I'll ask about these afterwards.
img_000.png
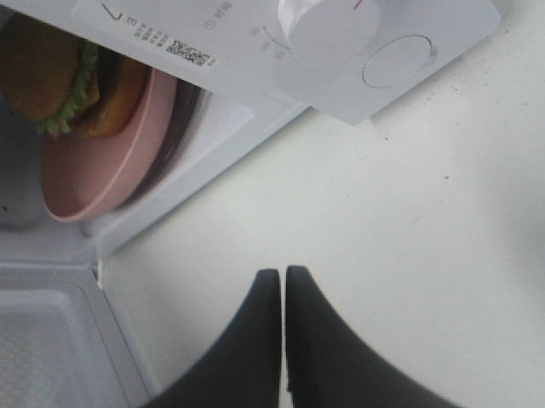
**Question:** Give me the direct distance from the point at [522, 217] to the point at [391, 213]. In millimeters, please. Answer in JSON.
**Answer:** {"answer_mm": 67}

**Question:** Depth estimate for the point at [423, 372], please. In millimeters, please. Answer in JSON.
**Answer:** {"answer_mm": 223}

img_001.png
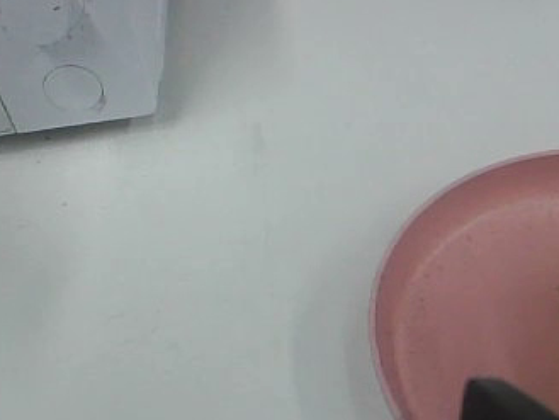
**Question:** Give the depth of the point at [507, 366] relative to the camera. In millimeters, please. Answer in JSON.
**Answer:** {"answer_mm": 398}

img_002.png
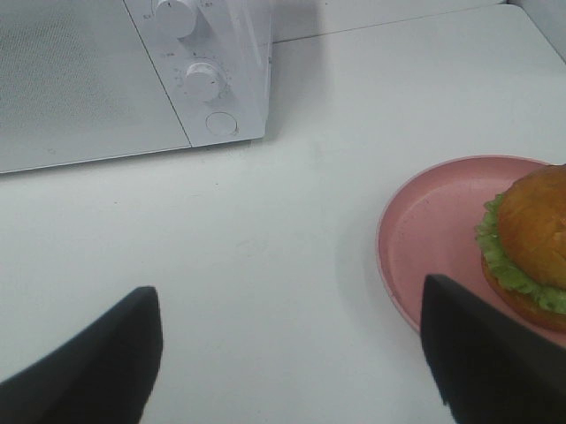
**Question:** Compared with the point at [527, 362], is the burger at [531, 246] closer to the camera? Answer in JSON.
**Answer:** {"answer": false}

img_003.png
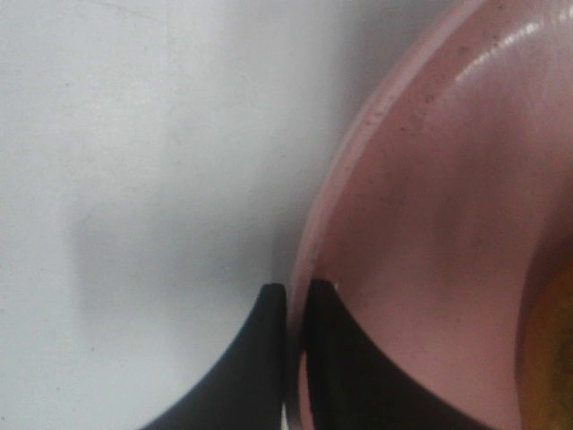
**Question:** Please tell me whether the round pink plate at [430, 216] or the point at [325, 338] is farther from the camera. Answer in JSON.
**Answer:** {"answer": "round pink plate at [430, 216]"}

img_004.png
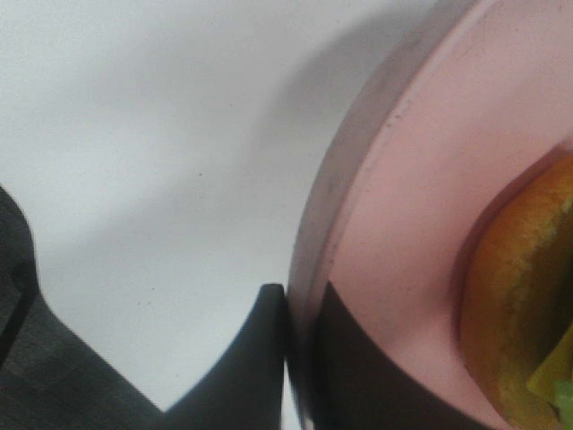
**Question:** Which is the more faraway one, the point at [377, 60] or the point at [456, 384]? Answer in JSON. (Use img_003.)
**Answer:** {"answer": "point at [456, 384]"}

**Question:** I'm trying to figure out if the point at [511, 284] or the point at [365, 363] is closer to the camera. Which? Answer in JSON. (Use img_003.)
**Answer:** {"answer": "point at [365, 363]"}

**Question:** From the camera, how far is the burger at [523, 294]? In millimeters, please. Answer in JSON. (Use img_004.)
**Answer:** {"answer_mm": 132}

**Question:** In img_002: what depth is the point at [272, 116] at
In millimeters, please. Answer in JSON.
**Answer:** {"answer_mm": 569}

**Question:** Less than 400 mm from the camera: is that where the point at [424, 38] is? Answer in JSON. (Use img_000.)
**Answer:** {"answer": true}

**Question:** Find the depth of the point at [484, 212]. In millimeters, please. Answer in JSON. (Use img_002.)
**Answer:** {"answer_mm": 417}

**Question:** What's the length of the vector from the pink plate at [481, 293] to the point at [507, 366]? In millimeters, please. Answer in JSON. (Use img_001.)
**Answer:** {"answer_mm": 40}

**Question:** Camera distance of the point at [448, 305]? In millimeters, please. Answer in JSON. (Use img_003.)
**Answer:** {"answer_mm": 134}

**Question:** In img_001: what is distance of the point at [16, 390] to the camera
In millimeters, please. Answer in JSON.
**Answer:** {"answer_mm": 417}

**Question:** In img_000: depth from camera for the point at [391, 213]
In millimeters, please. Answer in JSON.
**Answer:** {"answer_mm": 251}

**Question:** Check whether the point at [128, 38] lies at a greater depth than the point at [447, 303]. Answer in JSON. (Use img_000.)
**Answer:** {"answer": false}

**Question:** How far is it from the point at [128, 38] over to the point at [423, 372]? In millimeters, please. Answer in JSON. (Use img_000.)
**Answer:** {"answer_mm": 211}

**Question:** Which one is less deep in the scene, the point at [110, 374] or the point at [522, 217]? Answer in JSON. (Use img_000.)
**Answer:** {"answer": "point at [522, 217]"}

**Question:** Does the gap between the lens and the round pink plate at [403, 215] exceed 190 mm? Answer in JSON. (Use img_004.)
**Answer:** {"answer": false}

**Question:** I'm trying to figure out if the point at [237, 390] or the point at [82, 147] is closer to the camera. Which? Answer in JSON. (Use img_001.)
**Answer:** {"answer": "point at [237, 390]"}

